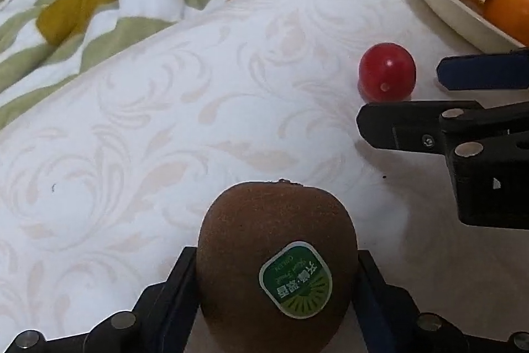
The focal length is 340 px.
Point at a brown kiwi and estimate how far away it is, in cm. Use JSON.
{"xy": [273, 273], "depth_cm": 8.8}
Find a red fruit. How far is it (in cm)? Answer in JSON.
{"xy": [387, 71], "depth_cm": 14.6}
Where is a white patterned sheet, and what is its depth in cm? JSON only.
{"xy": [147, 107], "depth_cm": 16.1}
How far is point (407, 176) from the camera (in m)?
0.148
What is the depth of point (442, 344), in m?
0.065
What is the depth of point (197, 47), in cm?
18.0
